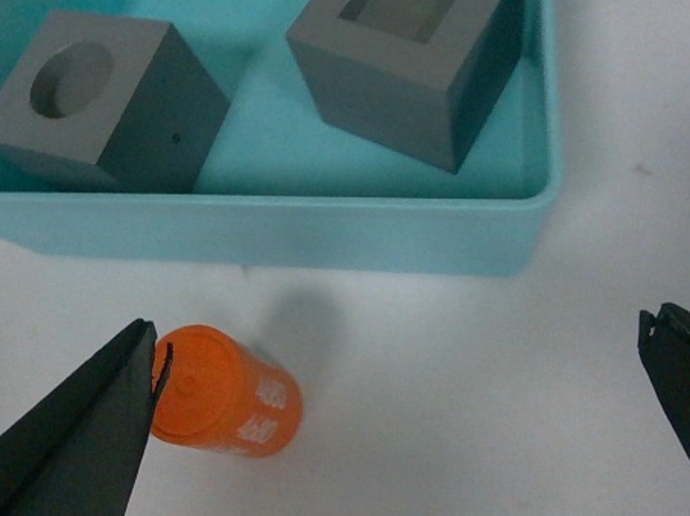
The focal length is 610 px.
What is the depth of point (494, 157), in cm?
33.3
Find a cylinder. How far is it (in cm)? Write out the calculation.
Position in the image: (222, 392)
Edge pixels: (219, 450), (235, 342)
Apparent size = sqrt((235 - 219)^2 + (450 - 342)^2) = 109 px
Real size: about 4.4 cm
Depth = focal length * real size / apparent size = 610 * 4.4 / 109 = 24.6 cm
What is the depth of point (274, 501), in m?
0.284
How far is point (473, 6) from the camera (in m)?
0.280
